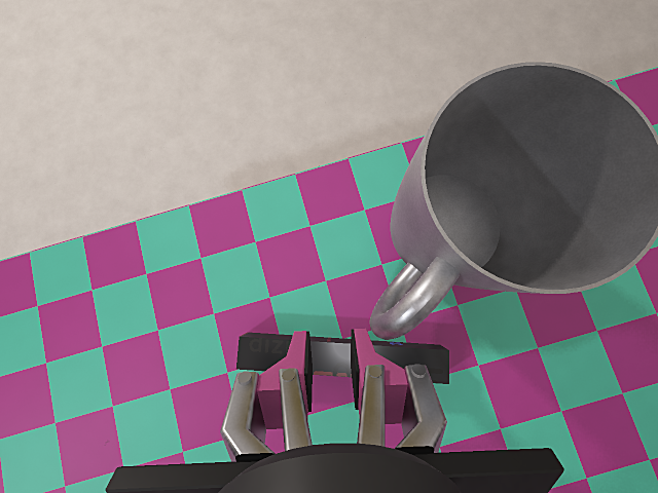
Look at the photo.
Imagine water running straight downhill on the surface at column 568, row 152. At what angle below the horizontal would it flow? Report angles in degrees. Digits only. 88
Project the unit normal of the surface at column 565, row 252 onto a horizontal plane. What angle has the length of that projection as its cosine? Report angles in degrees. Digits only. 2
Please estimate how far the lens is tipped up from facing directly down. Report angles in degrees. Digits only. 8
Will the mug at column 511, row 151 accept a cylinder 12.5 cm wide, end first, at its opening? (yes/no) No.
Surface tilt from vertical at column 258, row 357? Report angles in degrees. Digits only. 90
